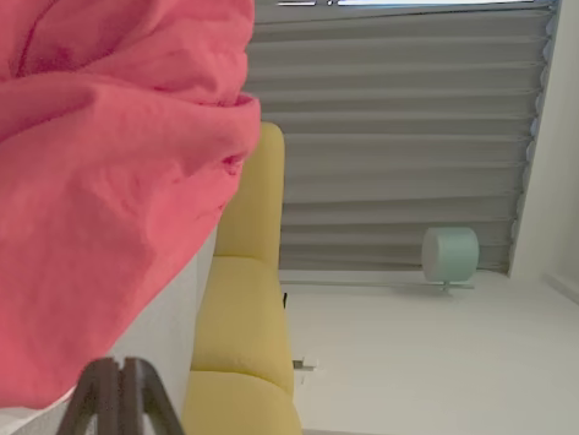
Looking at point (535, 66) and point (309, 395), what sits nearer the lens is point (309, 395).
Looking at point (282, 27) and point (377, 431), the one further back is point (282, 27).
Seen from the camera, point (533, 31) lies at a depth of 12.3 ft.
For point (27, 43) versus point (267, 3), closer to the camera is point (27, 43).
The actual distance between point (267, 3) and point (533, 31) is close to 4.5 ft.
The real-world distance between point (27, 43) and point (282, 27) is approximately 11.7 ft.
